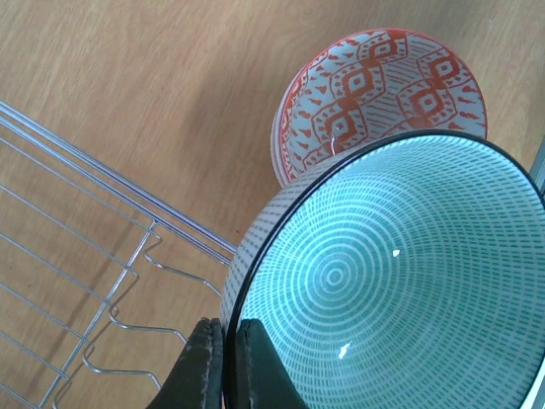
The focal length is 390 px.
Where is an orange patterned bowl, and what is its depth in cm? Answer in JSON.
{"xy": [381, 83], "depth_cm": 24.8}
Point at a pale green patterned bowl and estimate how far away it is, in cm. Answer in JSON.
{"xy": [390, 271], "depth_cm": 14.8}
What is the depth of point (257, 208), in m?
0.311
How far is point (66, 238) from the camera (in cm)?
30.8
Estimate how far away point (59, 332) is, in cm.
30.5
